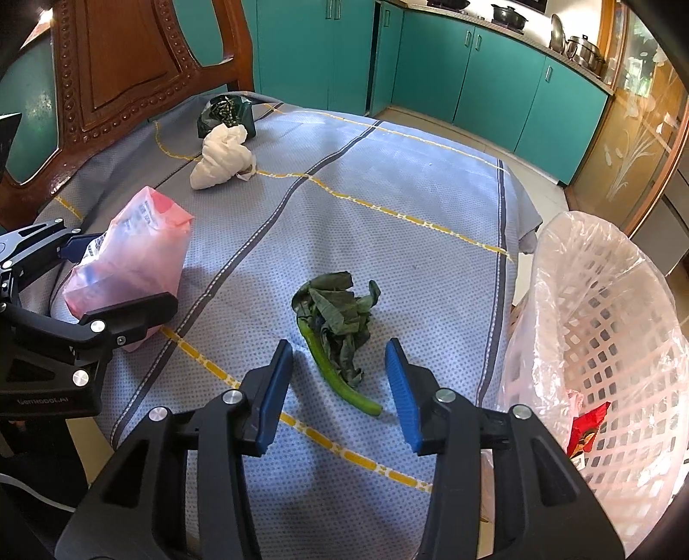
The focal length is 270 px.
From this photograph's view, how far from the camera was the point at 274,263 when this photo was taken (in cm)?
16.2

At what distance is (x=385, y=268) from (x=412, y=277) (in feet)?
0.057

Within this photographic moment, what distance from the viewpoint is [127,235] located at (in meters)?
0.097

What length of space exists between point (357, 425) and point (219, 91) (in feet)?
1.418

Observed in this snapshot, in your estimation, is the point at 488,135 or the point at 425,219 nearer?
the point at 425,219

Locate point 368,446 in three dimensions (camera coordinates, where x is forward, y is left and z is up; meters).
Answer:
(0.098, -0.012, -0.072)

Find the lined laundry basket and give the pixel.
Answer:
(612, 328)

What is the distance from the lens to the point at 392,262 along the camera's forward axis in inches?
6.44

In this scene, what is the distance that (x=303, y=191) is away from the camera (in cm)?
20.5

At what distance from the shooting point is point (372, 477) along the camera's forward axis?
0.089m

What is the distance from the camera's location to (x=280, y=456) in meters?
0.096

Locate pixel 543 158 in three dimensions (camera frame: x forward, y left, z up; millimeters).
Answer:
(1133, -1226, 731)

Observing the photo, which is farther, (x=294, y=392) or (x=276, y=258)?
(x=276, y=258)

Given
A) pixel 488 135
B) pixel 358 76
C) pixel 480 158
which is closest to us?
pixel 480 158

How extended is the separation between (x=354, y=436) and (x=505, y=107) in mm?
1711

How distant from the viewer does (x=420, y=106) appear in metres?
1.364

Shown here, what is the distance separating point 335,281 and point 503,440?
95 mm

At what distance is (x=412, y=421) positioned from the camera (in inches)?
2.72

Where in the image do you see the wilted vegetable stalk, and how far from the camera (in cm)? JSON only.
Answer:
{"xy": [336, 332], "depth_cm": 11.2}
